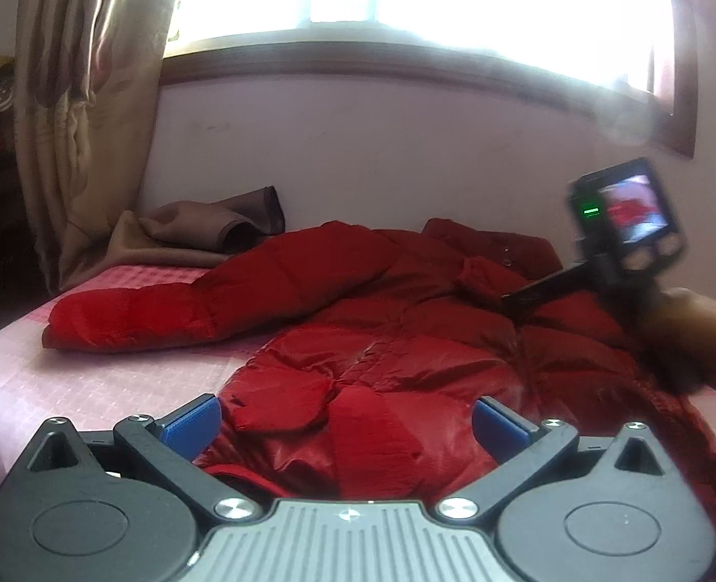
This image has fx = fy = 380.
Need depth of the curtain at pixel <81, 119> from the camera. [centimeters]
Estimated at 57.5cm.
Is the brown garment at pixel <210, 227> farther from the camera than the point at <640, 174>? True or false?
True.
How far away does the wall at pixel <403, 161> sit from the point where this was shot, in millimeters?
About 699mm from the camera.
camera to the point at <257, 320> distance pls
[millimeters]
383mm.
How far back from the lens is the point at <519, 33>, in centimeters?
Looks like 60.3cm.
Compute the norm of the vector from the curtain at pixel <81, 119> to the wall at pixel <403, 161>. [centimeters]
About 67.3cm.
